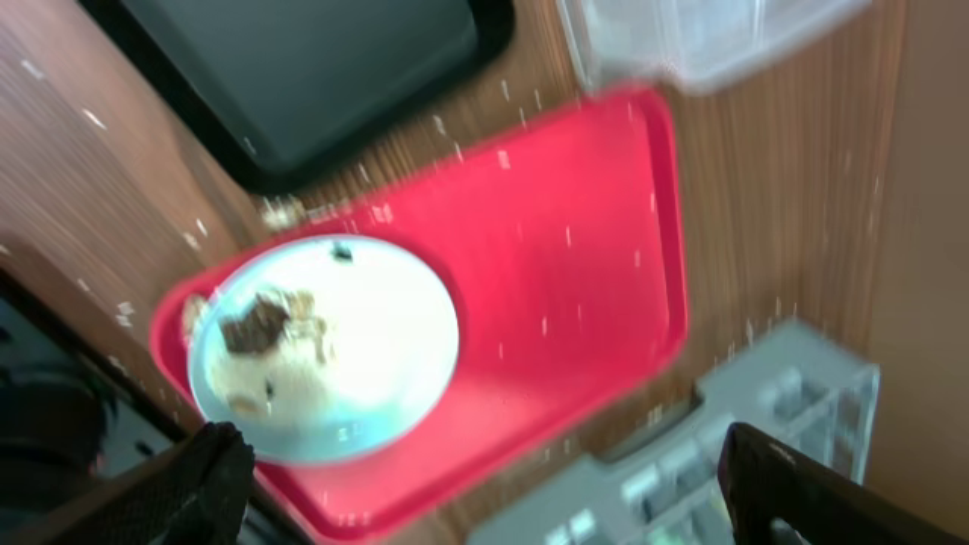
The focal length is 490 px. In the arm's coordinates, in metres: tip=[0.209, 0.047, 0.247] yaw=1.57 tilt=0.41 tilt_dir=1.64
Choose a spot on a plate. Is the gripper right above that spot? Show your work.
Plate: at (385, 295)
Where the gripper would land: (325, 174)
Offset right in the picture ≈ 0.033 m
Offset up in the picture ≈ -0.095 m
Picture right, in the arm's axes = (cos(yaw), sin(yaw)) = (cos(1.57), sin(1.57)) = (0.001, 1.000)
Picture up, in the arm's axes = (-sin(yaw), cos(yaw)) = (-1.000, 0.001)
Move = offset right · picture right + offset up · picture up = 0.033 · (0.001, 1.000) + (-0.095) · (-1.000, 0.001) = (0.095, 0.033) m
Target = tip + move = (0.209, 0.047) + (0.095, 0.033) = (0.304, 0.080) m
Length of the move = √(0.095² + 0.033²) = 0.101 m
Lined up (within 0.02 m)? 0.101 ≥ 0.02, so no
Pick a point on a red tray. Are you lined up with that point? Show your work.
Red tray: at (539, 220)
Where the gripper would land: (325, 174)
Offset right in the picture ≈ 0.161 m
Offset up in the picture ≈ -0.055 m
Picture right, in the arm's axes = (cos(yaw), sin(yaw)) = (cos(1.57), sin(1.57)) = (0.001, 1.000)
Picture up, in the arm's axes = (-sin(yaw), cos(yaw)) = (-1.000, 0.001)
Move = offset right · picture right + offset up · picture up = 0.161 · (0.001, 1.000) + (-0.055) · (-1.000, 0.001) = (0.055, 0.161) m
Target = tip + move = (0.209, 0.047) + (0.055, 0.161) = (0.264, 0.208) m
Length of the move = √(0.055² + 0.161²) = 0.170 m
Lined up (within 0.02 m)? 0.170 ≥ 0.02, so no
